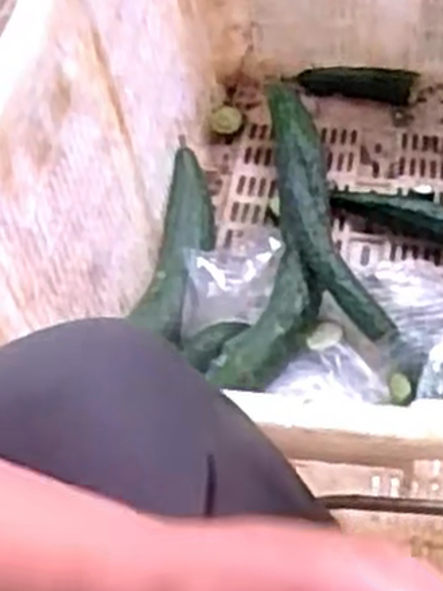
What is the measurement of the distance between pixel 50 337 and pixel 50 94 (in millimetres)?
337

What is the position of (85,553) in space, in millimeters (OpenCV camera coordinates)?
(-40, 76, 313)

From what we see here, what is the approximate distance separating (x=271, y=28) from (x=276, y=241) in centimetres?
27.9

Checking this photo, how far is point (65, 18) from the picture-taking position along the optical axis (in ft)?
2.406

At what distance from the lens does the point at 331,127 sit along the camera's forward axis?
1.091 m

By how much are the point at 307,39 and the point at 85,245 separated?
16.84 inches

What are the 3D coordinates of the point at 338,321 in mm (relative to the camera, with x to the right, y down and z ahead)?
(108, 23, 935)

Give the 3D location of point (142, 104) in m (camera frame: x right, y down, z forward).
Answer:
(-0.070, -0.169, 0.896)

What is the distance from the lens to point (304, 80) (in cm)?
113.1

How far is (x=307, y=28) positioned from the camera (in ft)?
3.576

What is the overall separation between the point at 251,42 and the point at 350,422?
2.292 feet

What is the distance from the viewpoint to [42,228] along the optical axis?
0.721 metres

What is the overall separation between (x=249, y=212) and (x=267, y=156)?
67 millimetres

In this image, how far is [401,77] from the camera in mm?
1095

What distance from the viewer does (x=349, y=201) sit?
100.7 cm

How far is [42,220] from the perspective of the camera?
72.0 cm

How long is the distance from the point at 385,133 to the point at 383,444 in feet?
2.099

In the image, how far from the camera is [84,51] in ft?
2.546
